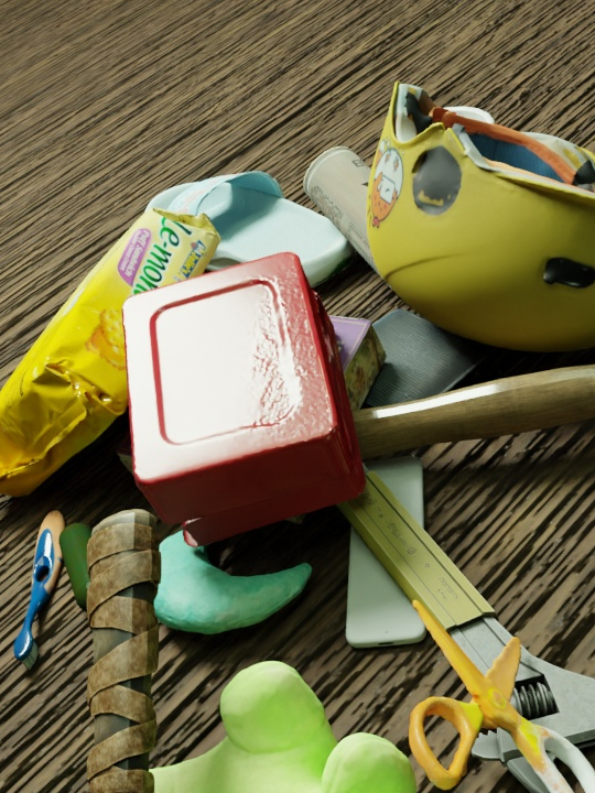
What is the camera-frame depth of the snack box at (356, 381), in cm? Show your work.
Edges: (127, 470), (370, 325)
Actual size across the line of sight ≈ 19.9 cm
Size in the image = sqrt((370 - 127)^2 + (470 - 325)^2) = 283 px
Focal length ≈ 1010 px
Depth = focal length * actual size / size in the image = 1010 * 19.9 / 283 = 71.0 cm
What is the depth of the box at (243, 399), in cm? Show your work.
Edges: (198, 276), (267, 525)
Actual size across the line of sight ≈ 16.1 cm
Size in the image = sqrt((267 - 198)^2 + (525 - 276)^2) = 258 px
Depth = focal length * actual size / size in the image = 1010 * 16.1 / 258 = 63.0 cm
